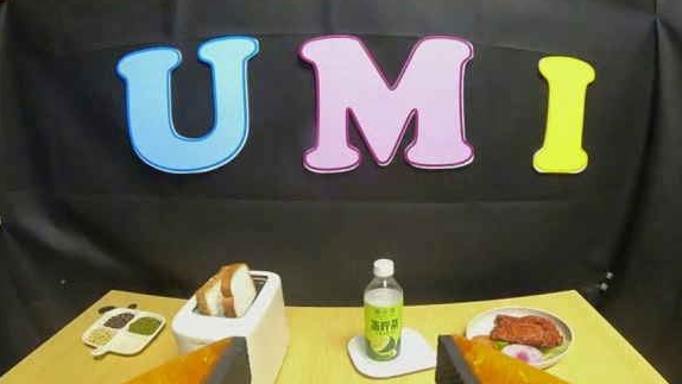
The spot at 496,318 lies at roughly 66.0 cm from the camera.
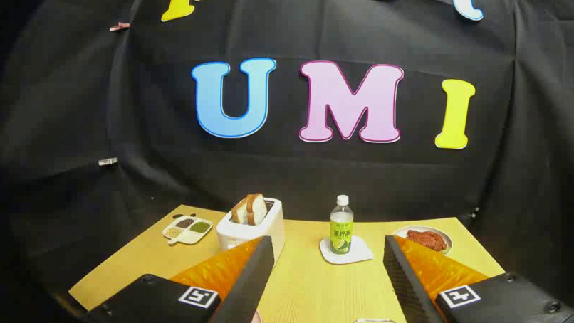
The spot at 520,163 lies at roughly 56.6 cm from the camera.
